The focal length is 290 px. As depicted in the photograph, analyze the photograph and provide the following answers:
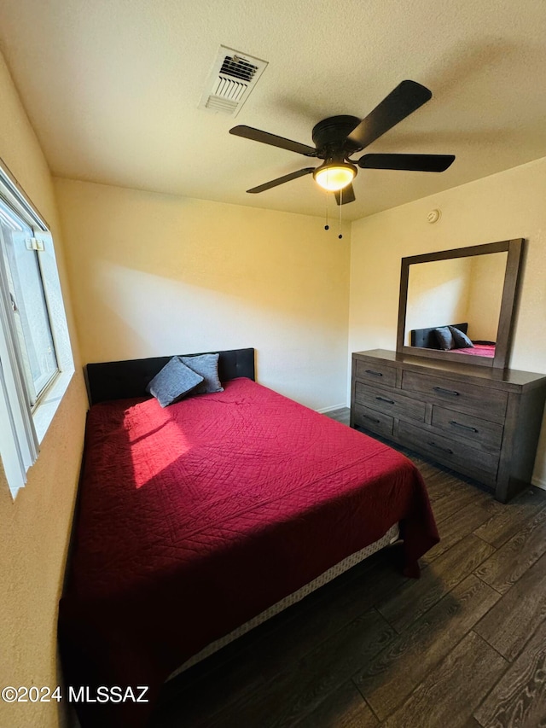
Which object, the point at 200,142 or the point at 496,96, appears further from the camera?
the point at 200,142

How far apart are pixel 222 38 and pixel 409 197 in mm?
2326

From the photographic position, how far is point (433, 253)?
9.12 feet

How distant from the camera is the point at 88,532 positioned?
111 centimetres

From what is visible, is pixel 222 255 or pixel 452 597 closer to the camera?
pixel 452 597

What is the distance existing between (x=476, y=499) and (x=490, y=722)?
137cm

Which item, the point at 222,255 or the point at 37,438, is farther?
the point at 222,255

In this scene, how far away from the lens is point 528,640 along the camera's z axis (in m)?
1.27

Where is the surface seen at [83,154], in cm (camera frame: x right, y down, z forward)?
(-126, -139, 190)

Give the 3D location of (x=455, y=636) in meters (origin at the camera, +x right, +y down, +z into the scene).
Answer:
(0.82, 1.23, 1.29)

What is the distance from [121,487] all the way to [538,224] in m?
3.25

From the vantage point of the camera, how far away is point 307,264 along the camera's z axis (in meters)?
3.41

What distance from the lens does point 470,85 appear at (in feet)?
4.43

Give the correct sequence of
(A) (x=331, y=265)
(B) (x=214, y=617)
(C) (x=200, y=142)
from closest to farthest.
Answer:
(B) (x=214, y=617), (C) (x=200, y=142), (A) (x=331, y=265)

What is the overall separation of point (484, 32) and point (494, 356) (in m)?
2.08

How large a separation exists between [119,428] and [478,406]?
2644mm

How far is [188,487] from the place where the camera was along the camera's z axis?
1.35 m

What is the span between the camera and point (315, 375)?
147 inches

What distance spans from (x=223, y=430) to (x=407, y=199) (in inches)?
112

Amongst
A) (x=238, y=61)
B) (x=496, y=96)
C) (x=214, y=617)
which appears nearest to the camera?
(x=214, y=617)

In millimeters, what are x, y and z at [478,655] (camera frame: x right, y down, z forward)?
(876, 1245, 1223)

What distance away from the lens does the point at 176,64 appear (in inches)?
47.7

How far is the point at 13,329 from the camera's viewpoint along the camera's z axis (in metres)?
0.93
